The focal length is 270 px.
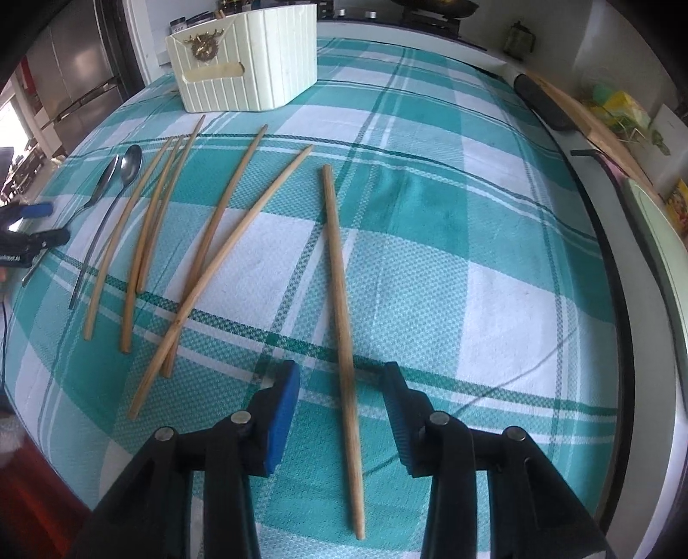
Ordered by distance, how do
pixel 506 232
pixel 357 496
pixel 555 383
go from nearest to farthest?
pixel 357 496 < pixel 555 383 < pixel 506 232

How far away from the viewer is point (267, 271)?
149mm

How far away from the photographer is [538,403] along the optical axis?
0.12m

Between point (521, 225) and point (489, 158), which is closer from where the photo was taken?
point (521, 225)

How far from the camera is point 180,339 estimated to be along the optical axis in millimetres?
130

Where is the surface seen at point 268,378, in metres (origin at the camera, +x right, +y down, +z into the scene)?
(-0.035, 0.040, 0.125)

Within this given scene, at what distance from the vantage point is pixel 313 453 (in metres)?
0.11

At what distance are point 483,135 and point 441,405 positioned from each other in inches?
11.43

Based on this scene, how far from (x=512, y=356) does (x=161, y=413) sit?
0.670 ft

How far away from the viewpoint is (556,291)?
0.15 meters

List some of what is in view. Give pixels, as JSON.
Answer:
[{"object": "dark bar", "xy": [542, 103]}, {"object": "steel fridge", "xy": [73, 65]}, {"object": "holder", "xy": [250, 60]}]

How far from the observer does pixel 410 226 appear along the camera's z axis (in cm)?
16.5

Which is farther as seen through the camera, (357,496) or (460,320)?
(460,320)

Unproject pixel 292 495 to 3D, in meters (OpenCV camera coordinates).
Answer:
(-0.022, 0.095, 0.099)

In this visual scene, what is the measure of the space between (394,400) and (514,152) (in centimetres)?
30.5

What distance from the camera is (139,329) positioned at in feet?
0.43

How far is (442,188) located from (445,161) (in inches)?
1.64

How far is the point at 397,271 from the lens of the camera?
150 mm
